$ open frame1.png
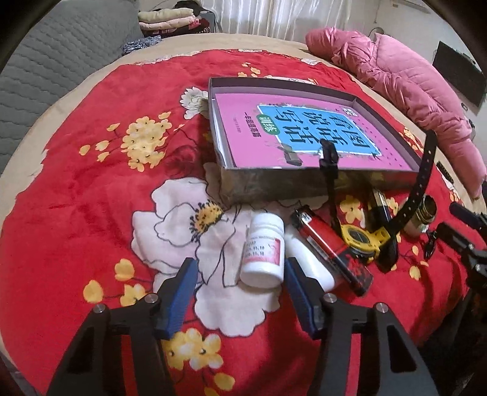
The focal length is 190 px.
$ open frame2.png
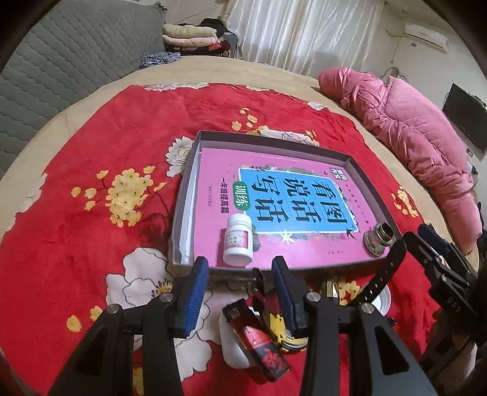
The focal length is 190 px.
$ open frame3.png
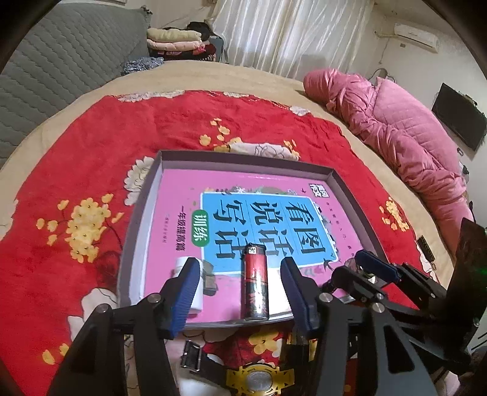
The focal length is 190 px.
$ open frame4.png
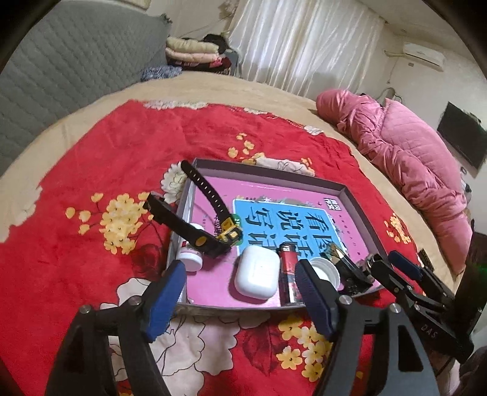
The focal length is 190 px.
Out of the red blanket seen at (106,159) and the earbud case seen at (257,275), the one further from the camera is the red blanket.
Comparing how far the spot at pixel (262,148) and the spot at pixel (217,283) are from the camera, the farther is the spot at pixel (262,148).
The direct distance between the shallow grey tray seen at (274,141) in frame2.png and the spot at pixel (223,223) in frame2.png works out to 182 mm.
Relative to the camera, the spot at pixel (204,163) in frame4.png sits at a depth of 292 mm.
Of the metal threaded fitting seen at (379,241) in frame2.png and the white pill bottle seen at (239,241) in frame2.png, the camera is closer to the white pill bottle.
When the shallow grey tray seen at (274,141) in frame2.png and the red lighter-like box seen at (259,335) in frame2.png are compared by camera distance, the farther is the shallow grey tray.
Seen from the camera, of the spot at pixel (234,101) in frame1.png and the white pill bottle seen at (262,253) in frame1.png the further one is the spot at pixel (234,101) in frame1.png.
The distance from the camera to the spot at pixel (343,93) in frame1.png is 279 mm.
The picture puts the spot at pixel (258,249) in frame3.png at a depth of 190 mm.
